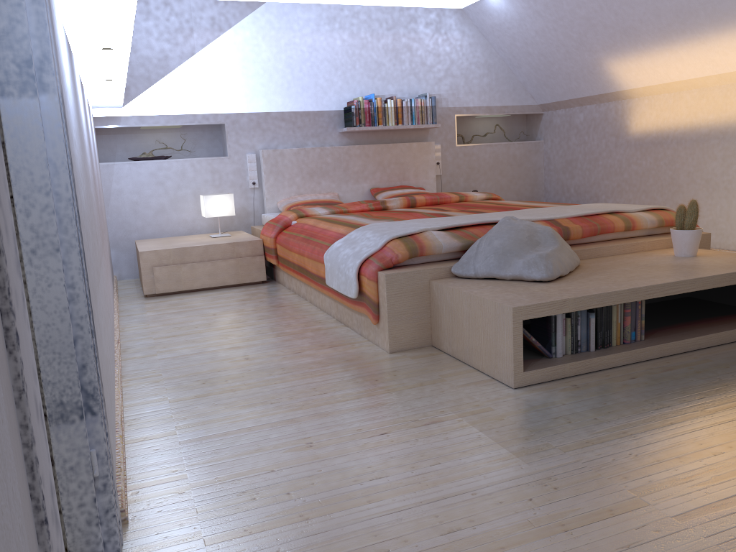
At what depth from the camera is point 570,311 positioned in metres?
2.36

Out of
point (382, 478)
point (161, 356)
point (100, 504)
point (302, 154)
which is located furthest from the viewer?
point (302, 154)

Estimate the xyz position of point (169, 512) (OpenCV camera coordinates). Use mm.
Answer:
(-501, 596, 1608)

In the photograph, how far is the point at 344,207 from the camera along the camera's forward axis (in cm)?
474

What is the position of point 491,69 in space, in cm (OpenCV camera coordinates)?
(120, -201, 620)

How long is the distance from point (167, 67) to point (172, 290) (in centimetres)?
191

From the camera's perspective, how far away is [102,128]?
206 inches

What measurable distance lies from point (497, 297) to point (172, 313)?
2.24m

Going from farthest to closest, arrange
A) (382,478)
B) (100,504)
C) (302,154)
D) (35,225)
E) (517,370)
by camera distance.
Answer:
(302,154)
(517,370)
(382,478)
(100,504)
(35,225)

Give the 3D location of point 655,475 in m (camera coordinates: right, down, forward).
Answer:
(0.74, 0.52, 1.65)

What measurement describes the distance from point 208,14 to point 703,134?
3.98m

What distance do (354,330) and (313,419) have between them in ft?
3.64

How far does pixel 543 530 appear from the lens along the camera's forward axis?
4.72 feet

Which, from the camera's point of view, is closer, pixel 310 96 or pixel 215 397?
pixel 215 397

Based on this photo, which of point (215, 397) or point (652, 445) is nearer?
point (652, 445)

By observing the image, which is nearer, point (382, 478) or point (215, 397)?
point (382, 478)

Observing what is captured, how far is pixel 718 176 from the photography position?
4704 millimetres

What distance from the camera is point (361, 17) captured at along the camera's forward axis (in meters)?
5.65

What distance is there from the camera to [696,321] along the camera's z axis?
284 centimetres

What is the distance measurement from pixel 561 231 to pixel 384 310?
1034mm

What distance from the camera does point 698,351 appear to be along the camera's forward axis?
262 centimetres

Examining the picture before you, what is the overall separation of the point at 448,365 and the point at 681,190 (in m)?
3.39

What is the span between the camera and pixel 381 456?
1845 mm
